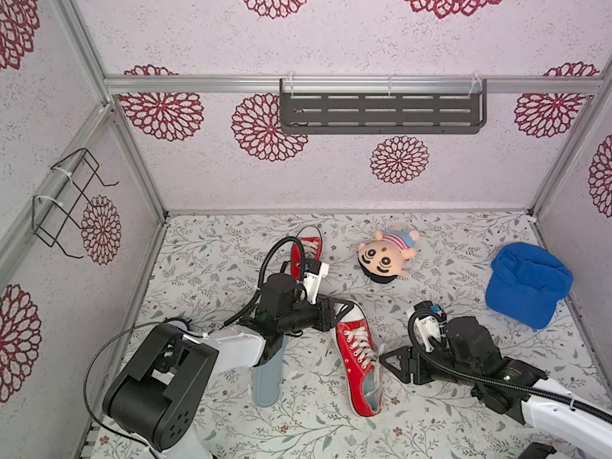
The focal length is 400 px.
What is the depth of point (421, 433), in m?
0.831
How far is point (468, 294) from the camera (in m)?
1.050
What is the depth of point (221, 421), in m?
0.845
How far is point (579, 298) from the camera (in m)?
1.099
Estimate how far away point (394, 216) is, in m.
1.236
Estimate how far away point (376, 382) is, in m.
0.811
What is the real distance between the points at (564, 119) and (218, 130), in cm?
91.6
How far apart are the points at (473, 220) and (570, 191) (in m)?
0.274
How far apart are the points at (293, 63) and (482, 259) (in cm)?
72.0
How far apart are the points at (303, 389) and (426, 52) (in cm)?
81.4
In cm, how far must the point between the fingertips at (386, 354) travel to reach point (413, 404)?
16.0
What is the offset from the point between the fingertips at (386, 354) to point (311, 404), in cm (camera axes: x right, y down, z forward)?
-15.4, 12.8, 6.9
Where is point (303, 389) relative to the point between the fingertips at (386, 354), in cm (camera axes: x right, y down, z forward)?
-17.3, 10.0, 8.6
